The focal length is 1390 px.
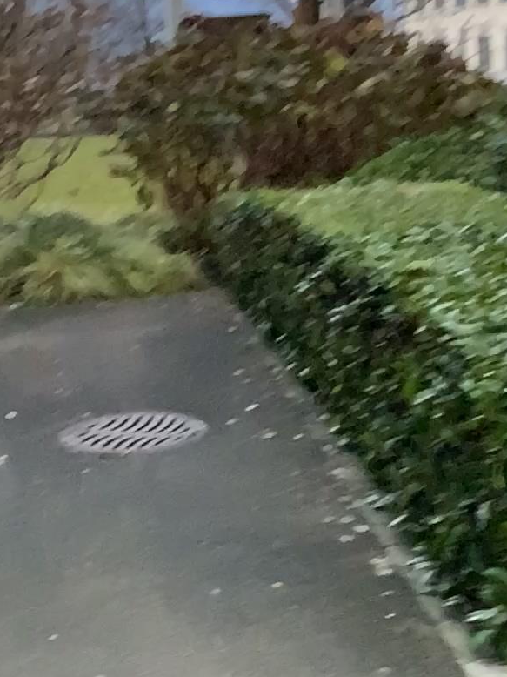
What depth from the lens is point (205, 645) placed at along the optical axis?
3.56 metres

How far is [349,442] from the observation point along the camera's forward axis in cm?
488

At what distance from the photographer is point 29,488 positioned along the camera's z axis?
4.92 meters

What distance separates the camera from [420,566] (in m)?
3.97
